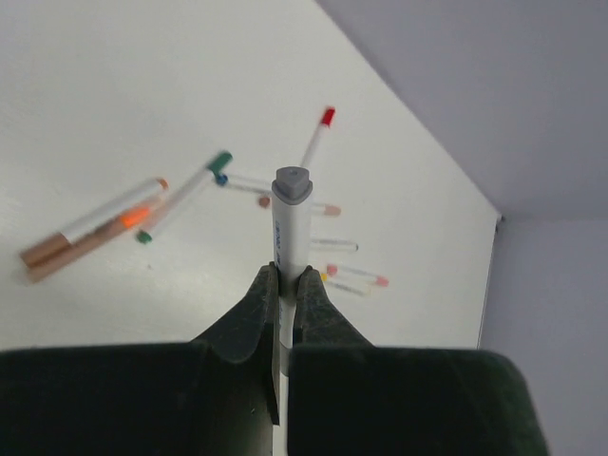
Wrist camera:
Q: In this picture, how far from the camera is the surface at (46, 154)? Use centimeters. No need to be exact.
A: 28 centimeters
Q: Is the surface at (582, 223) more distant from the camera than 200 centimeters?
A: No
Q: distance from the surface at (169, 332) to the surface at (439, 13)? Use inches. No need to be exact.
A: 18 inches
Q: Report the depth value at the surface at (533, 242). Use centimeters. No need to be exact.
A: 84 centimeters
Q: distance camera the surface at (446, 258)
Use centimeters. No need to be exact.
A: 69 centimeters
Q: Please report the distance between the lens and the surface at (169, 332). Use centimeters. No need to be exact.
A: 34 centimeters
